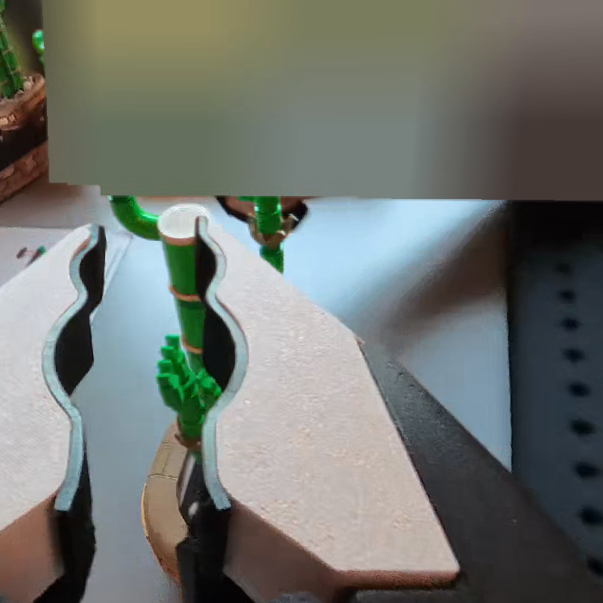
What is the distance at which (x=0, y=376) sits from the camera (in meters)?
0.08

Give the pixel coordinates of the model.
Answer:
(186, 309)

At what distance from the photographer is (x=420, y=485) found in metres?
0.08

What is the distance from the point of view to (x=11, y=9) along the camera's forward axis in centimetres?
43.7

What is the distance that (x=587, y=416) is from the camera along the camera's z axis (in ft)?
1.06

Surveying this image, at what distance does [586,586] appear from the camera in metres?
0.07
